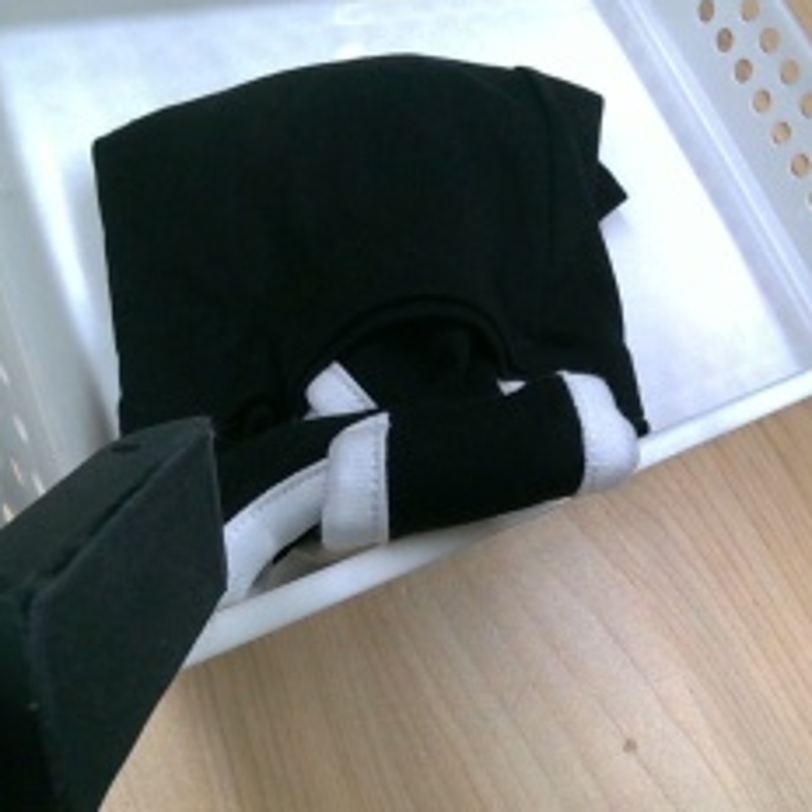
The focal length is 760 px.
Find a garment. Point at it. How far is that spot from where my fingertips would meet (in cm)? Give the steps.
Where the fingertips would meet: at (541, 436), depth ≈ 11.2 cm
Garment: at (355, 208), depth ≈ 19.0 cm
Forward = object depth - fingertip depth = 19.0 - 11.2 = 7.8 cm
Right of the fingertips ≈ -4.0 cm
Down from the fingertips ≈ -5.2 cm
Total distance = sqrt(forward^2 + right^2 + down^2) = sqrt(7.8^2 + (-4.0)^2 + (-5.2)^2) = 10.2 cm
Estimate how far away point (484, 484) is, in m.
0.123
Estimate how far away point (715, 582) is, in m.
0.240
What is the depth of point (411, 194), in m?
0.192
